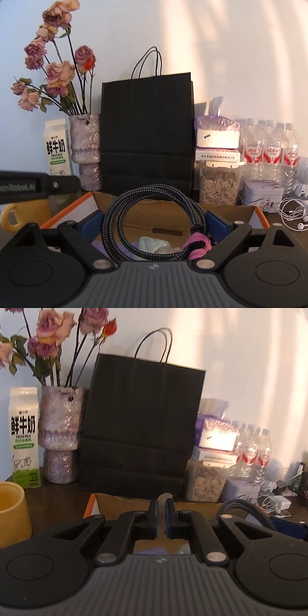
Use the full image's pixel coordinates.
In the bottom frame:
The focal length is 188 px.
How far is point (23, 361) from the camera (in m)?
0.294
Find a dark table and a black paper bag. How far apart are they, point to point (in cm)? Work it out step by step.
Dark table: at (58, 495), depth ≈ 38.4 cm
Black paper bag: at (143, 425), depth ≈ 42.0 cm
Gap in the image plane ≈ 25.8 cm
Depth gap = 42.0 - 38.4 = 3.6 cm
Distance = sqrt(gap in the image plane^2 + depth gap^2) = sqrt(25.8^2 + 3.6^2) = 26.0 cm
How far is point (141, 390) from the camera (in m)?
0.400
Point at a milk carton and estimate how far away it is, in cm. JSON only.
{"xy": [24, 437], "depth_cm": 33.3}
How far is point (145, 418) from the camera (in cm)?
41.6
